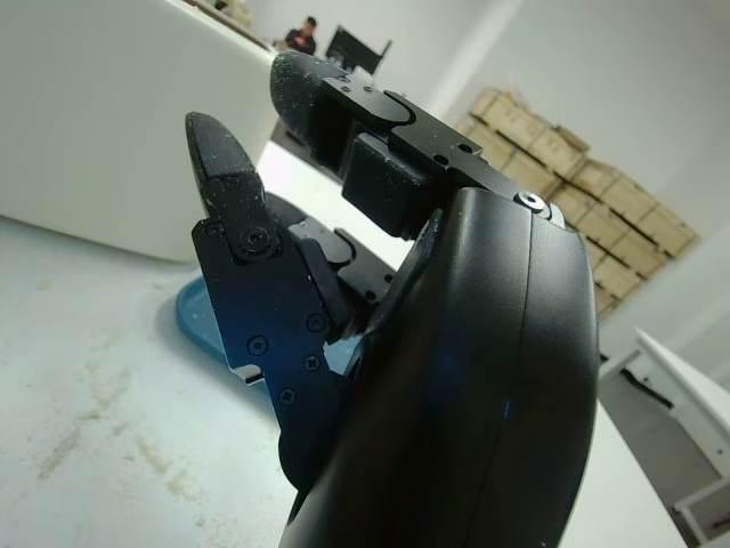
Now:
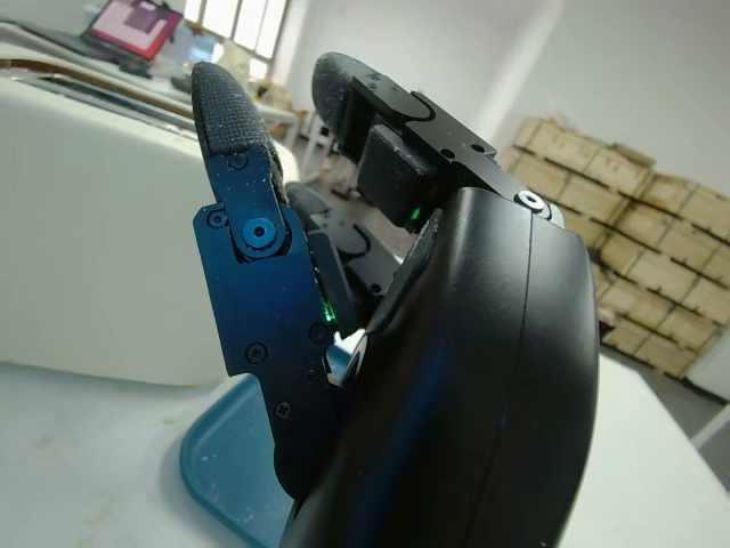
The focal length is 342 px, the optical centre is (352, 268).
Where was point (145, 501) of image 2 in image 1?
[144, 340]
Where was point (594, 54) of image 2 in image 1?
[556, 33]
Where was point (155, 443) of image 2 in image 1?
[148, 300]
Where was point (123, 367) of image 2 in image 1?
[113, 232]
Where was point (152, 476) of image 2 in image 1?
[148, 324]
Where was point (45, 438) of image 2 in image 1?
[41, 283]
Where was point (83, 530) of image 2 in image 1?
[90, 354]
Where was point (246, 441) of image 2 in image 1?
hidden
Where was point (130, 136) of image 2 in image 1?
out of view
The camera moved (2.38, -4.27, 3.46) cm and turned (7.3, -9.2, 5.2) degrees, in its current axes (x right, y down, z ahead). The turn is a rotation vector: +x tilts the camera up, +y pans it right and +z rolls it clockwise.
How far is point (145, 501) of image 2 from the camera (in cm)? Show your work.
Match in image 1: (144, 340)
Lens distortion: small
With the camera's turn undone = (144, 340) rotated by (-7.3, 9.2, -5.2) degrees = (216, 395)
Disparity in y = 395 - 501 = -106 px
Pixels from centre = 395 - 268 = 127 px
Depth = (focal length * move down - pixels from centre * move ahead) / disparity = (342 * (-4.27) - 127 * 3.46) / (-106) = (-1460.34 - 439.42) / (-106) = -1899.76 / (-106) = 17.9 cm
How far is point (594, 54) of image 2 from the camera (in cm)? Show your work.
Match in image 1: (556, 33)
Lens distortion: small
With the camera's turn undone = (556, 33) rotated by (-7.3, 9.2, -5.2) degrees = (595, 52)
Disparity in y = 52 - 54 = -2 px, too small to triangulate
Depth by eye ~ 282.7 cm
